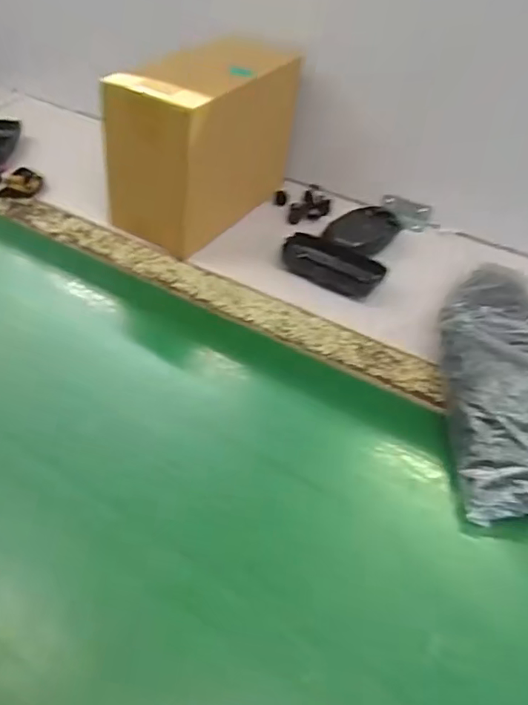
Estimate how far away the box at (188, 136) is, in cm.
62.3
